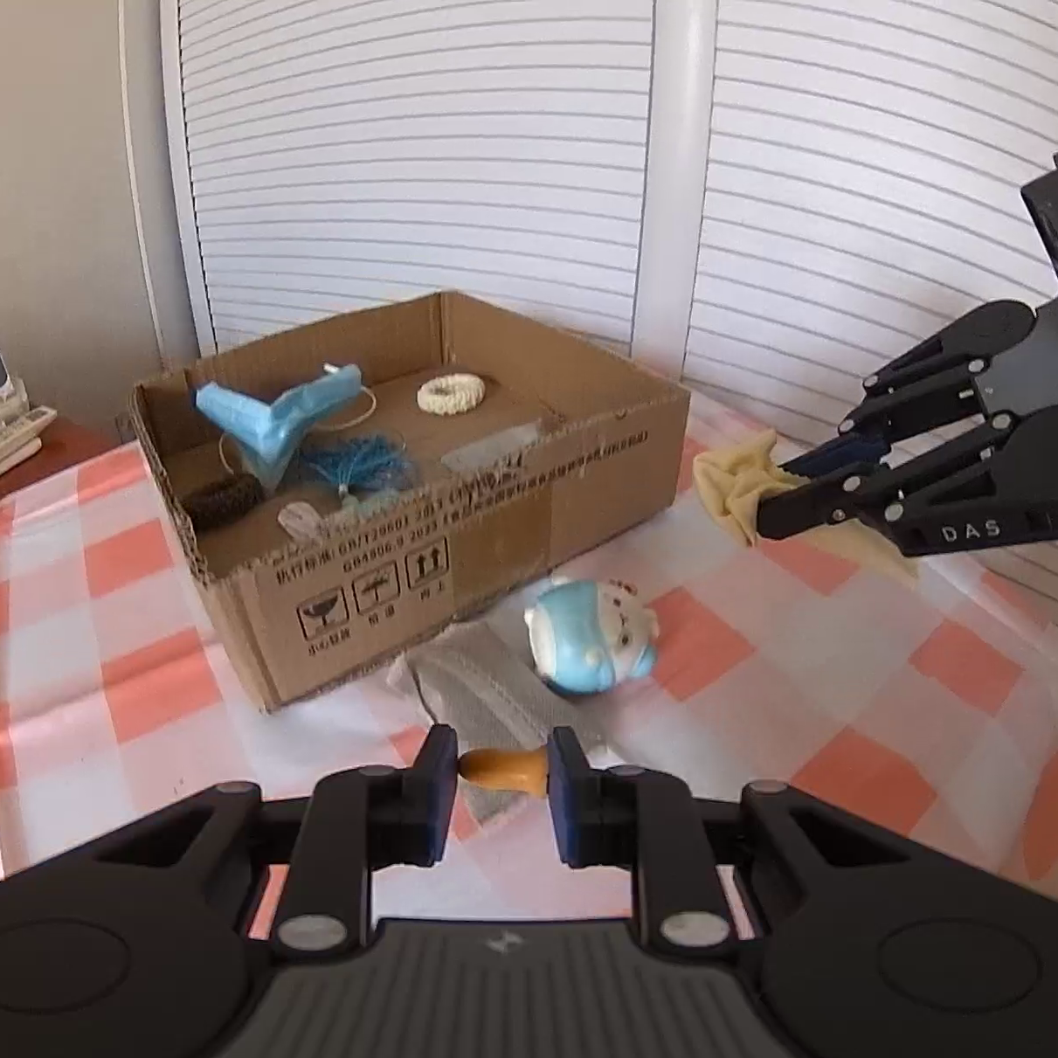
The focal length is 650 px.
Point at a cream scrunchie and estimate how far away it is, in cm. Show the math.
Location: (452, 396)
Edges: (416, 401), (486, 388)
Size in the image = sqrt((486 - 416)**2 + (401 - 388)**2) = 71 px
Real size ~ 4.9 cm
Depth = focal length * real size / size in the image = 650 * 4.9 / 71 = 44.9 cm
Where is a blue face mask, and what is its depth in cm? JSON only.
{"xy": [267, 419], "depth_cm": 33.1}
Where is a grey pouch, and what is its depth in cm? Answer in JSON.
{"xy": [494, 689], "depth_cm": 24.7}
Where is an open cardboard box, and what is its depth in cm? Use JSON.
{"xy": [475, 523], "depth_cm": 27.4}
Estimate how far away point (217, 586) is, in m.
0.210
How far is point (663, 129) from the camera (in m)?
0.415
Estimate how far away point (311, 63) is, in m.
0.555
